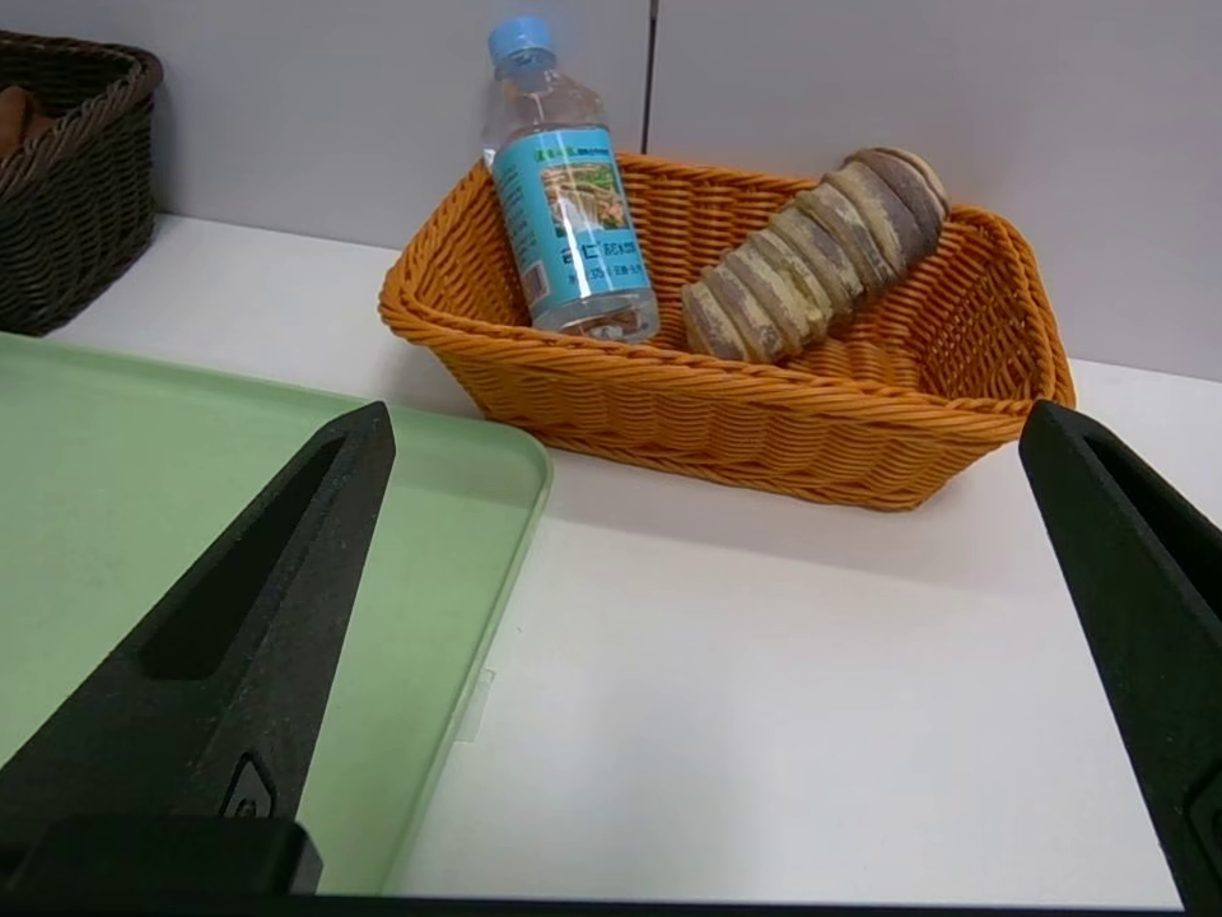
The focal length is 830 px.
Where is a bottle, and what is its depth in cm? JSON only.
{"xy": [550, 154], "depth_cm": 39.8}
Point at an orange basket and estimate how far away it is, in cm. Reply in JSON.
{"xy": [849, 424], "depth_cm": 33.1}
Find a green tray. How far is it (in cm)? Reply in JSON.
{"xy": [35, 466], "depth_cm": 38.2}
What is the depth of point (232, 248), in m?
0.54
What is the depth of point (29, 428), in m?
0.40
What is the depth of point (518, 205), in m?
0.41
